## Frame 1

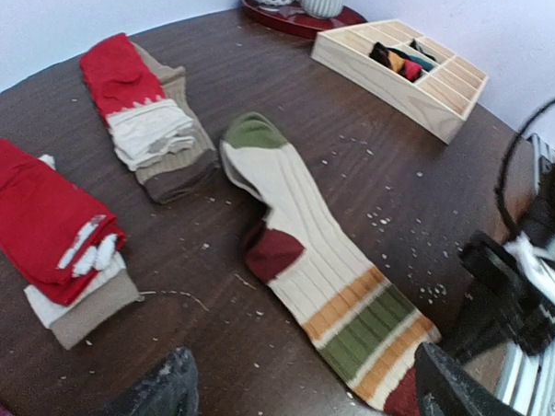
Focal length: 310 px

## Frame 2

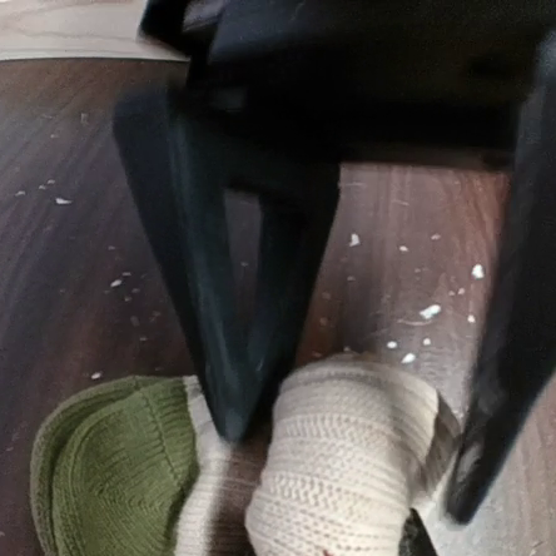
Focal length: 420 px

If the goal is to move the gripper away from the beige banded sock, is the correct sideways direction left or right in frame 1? Right
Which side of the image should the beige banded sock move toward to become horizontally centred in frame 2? Left
